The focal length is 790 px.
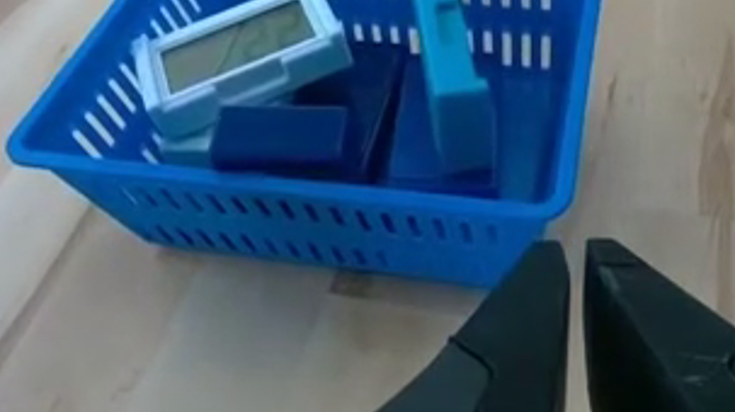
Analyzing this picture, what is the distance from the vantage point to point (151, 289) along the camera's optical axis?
0.27 metres

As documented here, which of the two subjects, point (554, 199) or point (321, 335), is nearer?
point (554, 199)

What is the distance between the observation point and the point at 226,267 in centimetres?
26.5

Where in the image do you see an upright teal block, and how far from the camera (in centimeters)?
(447, 66), 22.5 centimeters

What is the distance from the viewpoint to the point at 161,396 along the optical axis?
24.3 cm

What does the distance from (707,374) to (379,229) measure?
151mm

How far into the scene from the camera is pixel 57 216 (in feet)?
0.96

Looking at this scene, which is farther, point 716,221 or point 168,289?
point 168,289

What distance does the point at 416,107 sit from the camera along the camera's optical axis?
266 millimetres

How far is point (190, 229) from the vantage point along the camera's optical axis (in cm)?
25.0

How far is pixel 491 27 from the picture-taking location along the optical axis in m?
0.27

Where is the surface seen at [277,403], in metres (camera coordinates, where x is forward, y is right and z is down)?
(0.234, -0.024, 0.055)

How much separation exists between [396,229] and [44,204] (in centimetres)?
14.5

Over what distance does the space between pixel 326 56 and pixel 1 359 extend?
0.13 meters

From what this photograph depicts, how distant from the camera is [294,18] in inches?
10.14

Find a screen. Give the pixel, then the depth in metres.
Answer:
[238,49], 0.257 metres

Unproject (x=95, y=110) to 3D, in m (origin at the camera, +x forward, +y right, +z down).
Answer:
(0.251, -0.080, -0.030)

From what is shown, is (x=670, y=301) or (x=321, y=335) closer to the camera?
(x=670, y=301)

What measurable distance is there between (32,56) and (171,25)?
100 mm
